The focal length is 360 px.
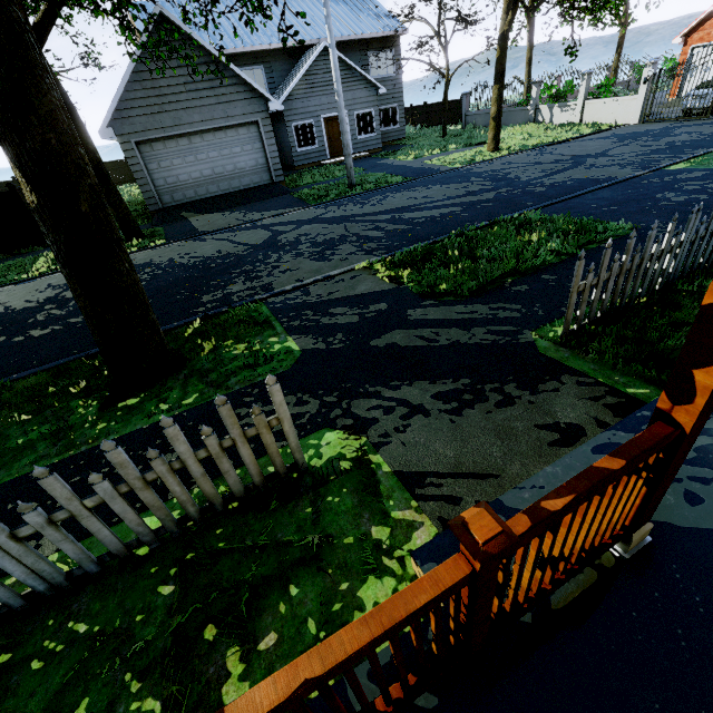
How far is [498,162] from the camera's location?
15.3 metres

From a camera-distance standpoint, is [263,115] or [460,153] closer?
[263,115]

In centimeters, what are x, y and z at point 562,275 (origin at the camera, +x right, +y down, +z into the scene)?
(326, -128, 565)

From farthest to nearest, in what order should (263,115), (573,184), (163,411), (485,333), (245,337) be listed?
1. (263,115)
2. (573,184)
3. (245,337)
4. (485,333)
5. (163,411)

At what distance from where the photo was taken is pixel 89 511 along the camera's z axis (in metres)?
2.46

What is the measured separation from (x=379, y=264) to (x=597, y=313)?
4019mm

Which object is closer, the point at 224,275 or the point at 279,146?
the point at 224,275

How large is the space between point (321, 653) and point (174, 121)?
17954 mm

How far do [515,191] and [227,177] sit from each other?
1202cm

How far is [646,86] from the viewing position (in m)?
17.5

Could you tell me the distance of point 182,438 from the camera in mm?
2518

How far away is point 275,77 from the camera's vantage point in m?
21.4

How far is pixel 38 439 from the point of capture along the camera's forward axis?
4.24 meters

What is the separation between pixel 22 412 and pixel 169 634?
4.30 m

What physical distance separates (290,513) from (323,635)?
3.04ft

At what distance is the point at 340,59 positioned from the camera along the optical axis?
19875 millimetres

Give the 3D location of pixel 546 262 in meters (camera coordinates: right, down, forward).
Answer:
(3.23, -1.60, 6.06)

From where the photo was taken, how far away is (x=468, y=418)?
344 cm

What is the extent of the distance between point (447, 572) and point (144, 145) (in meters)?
18.0

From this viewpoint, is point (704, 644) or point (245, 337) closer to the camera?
point (704, 644)

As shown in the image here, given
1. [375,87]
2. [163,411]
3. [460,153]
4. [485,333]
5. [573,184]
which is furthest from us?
[375,87]

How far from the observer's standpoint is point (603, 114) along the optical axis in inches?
777

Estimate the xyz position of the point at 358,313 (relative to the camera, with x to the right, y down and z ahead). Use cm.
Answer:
(3, -68, 567)
